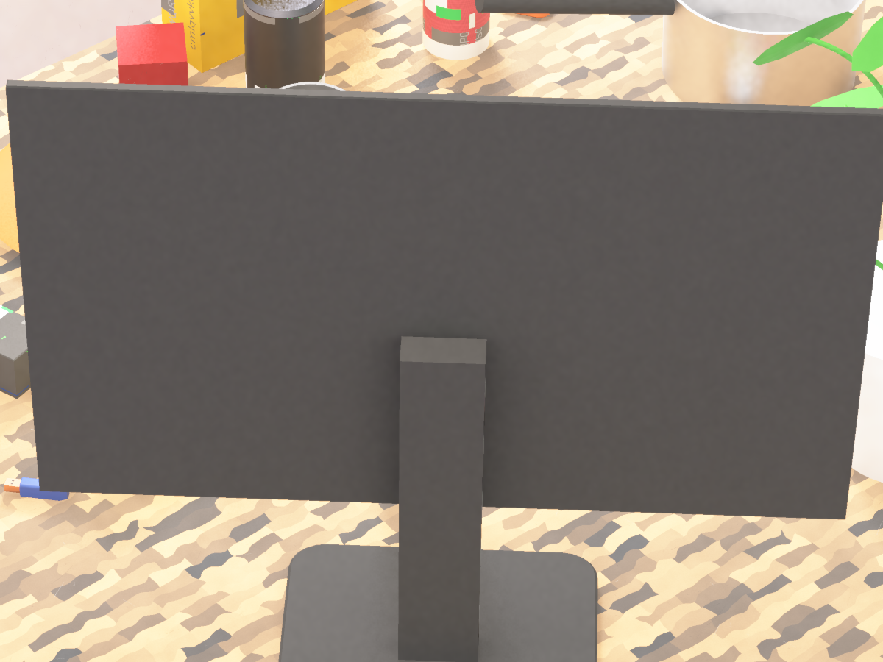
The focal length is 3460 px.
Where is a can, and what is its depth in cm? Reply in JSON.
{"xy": [283, 42], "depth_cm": 281.1}
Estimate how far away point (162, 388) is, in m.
2.27
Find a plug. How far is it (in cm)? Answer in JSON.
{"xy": [32, 489], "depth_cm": 252.0}
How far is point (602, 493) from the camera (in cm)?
231.9
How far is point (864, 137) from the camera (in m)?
2.12
